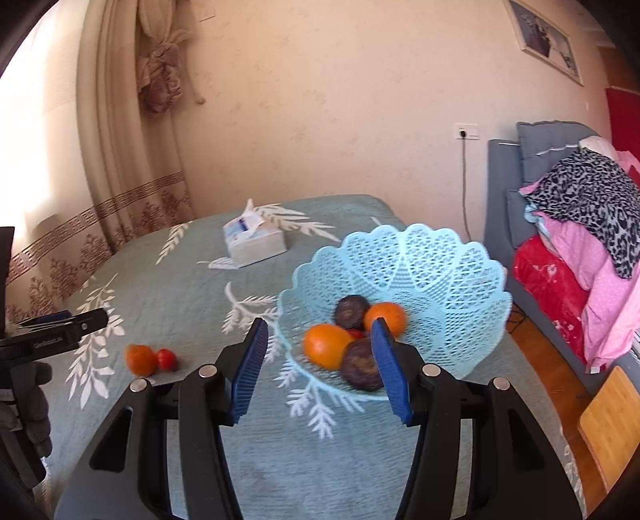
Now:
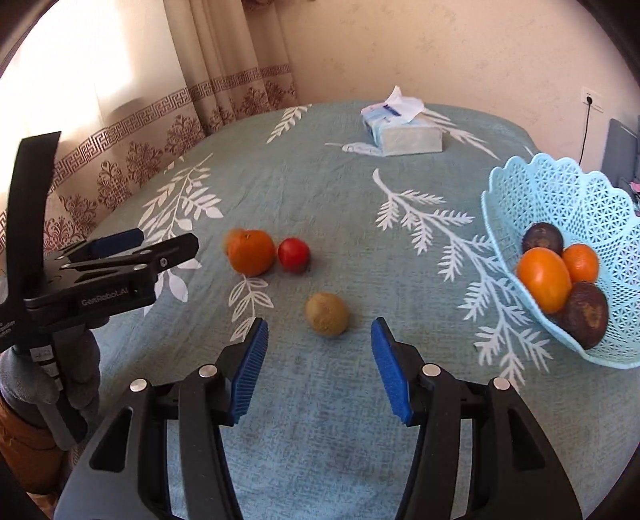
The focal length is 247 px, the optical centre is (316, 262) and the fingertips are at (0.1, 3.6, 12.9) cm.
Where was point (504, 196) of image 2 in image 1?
[314, 285]
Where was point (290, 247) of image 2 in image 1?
[162, 355]
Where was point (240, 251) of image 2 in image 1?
[132, 360]
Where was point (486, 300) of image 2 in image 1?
[297, 370]
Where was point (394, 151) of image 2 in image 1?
[245, 261]
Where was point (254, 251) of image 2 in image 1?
[142, 359]
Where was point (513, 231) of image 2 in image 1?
[326, 310]
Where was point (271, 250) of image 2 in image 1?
[152, 358]
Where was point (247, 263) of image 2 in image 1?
[138, 368]
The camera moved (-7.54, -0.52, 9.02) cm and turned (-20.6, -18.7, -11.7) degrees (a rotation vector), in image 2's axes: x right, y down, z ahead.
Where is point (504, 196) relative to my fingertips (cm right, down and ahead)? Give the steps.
Same point in image 1: (314, 285)
Lens distortion: too large to triangulate
Depth by eye ≈ 16.5 cm
Right of the camera ≈ 16.5 cm
Down from the camera ≈ -5.8 cm
Offset = (right, down, depth) - fingertips = (16.5, -5.8, 16.5) - (0.1, 3.6, 12.9) = (16.4, -9.4, 3.6) cm
Would the fingertips close on that exact spot? no
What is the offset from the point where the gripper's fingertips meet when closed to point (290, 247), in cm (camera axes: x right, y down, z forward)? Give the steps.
Same point in image 1: (162, 355)
Lens distortion: too large to triangulate
Depth by eye ≈ 18.7 cm
Right of the camera = (x - centre x) · depth / focal length = (290 - 316) · 18.7 / 247 = -2.0 cm
Down from the camera = (y - centre y) · depth / focal length = (247 - 262) · 18.7 / 247 = -1.1 cm
Offset = (right, down, depth) - fingertips = (-2.0, -1.1, 18.7) - (0.1, 3.6, 12.9) = (-2.1, -4.7, 5.8) cm
Would the fingertips close on that exact spot? no
